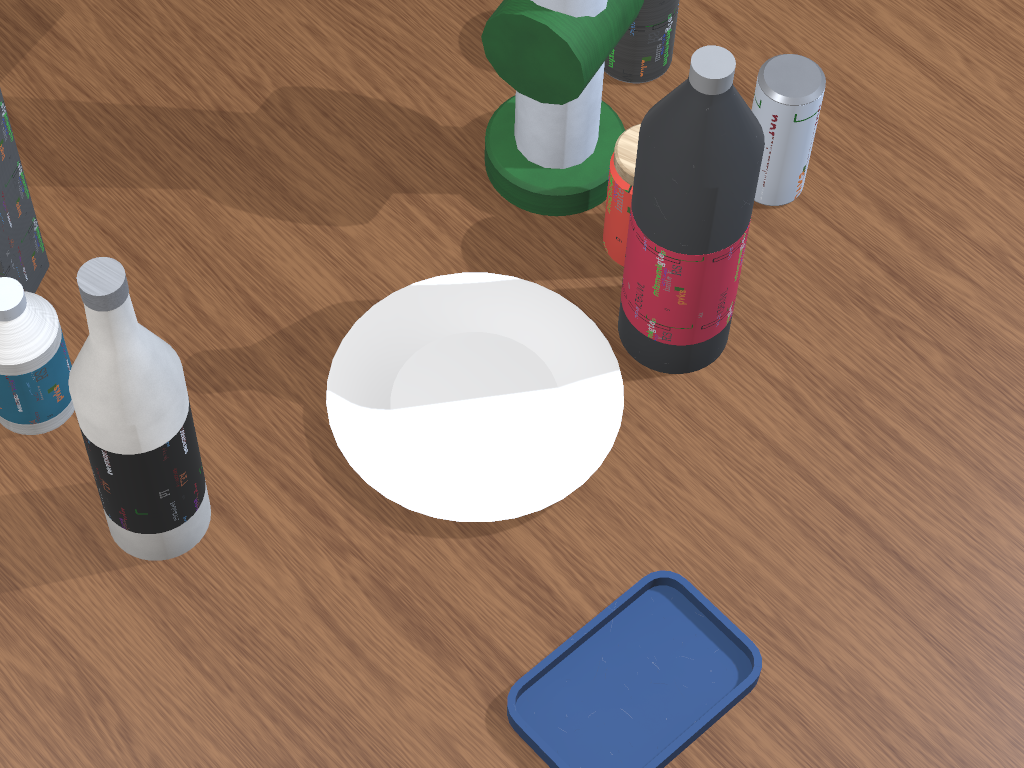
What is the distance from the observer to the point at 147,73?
1.779m

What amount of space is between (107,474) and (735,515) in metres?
0.464

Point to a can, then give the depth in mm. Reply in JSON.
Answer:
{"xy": [786, 124], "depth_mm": 1623}

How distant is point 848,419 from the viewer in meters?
1.602

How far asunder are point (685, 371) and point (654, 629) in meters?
0.226

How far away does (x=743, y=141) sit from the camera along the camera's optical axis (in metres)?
1.422

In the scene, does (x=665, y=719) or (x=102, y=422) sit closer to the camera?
(x=102, y=422)

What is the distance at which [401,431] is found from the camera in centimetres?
158.2

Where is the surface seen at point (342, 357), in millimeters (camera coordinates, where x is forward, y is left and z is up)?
(1604, 131, 20)

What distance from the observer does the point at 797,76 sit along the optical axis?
161.5cm

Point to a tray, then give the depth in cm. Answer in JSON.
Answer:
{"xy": [636, 680], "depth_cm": 147.4}

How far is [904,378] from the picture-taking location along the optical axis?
5.327ft

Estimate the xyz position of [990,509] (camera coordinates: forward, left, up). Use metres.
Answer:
(1.560, -0.360, -0.094)

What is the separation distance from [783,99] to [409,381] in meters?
0.362

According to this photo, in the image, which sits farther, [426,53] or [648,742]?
[426,53]

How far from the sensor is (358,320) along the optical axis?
5.322ft

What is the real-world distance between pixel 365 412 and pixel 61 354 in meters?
0.231

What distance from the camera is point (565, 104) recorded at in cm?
162.0
